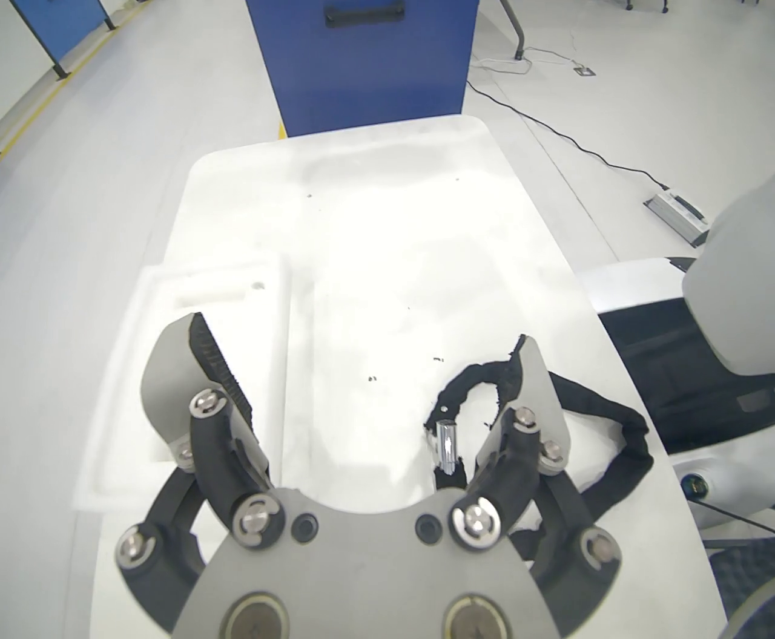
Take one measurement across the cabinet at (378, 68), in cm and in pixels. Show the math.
True size ≈ 40.2 cm
Edge pixels: (266, 68), (468, 68)
Size in the image = 468 − 266 = 202 px
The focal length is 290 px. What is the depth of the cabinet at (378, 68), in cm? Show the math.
Depth = focal length × true size / size in the image = 290 × 40.2 / 202 = 57.7 cm
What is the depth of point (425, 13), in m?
0.476
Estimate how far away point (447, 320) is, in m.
0.366
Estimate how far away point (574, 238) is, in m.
1.207
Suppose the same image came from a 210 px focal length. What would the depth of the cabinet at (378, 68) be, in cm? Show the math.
Depth = focal length × true size / size in the image = 210 × 40.2 / 202 = 41.8 cm
